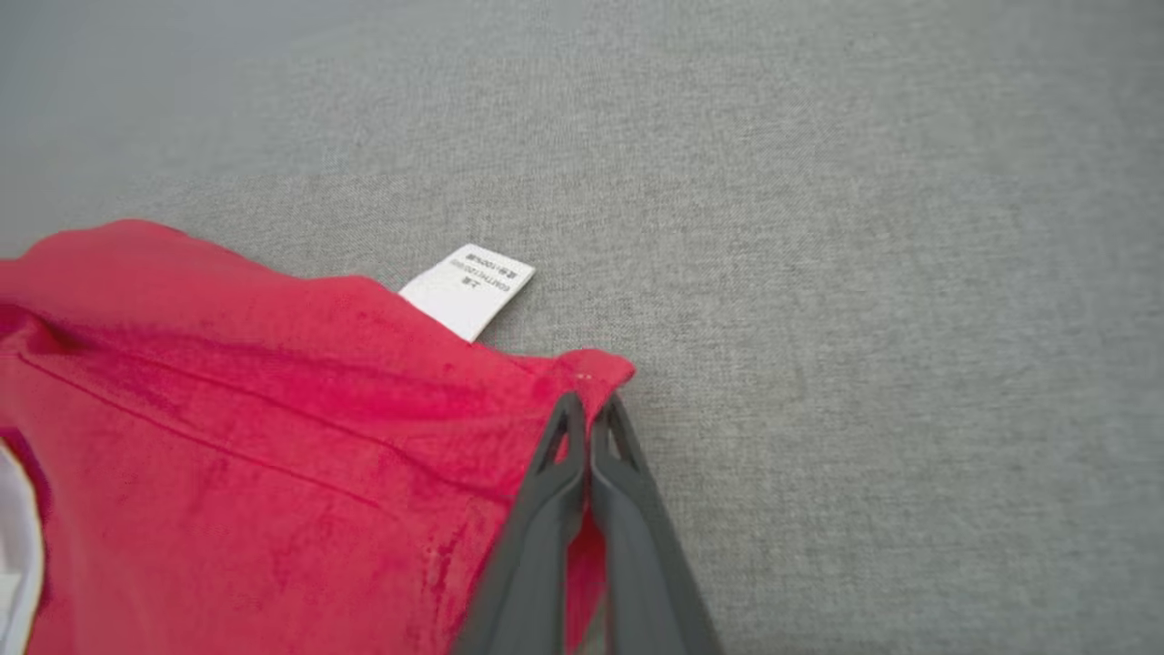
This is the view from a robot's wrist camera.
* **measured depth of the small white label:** 126 mm
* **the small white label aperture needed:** 26 mm
